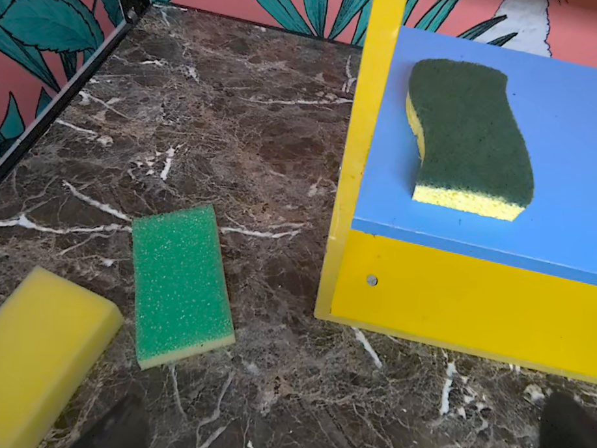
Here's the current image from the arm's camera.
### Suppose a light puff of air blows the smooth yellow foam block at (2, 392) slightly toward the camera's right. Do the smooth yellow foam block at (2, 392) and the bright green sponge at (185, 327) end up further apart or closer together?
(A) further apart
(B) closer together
B

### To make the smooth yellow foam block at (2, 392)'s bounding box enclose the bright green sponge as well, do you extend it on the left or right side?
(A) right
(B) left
A

